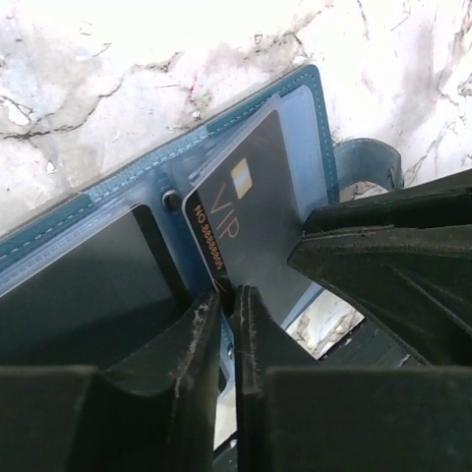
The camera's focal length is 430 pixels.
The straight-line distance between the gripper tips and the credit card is 3.2 centimeters.
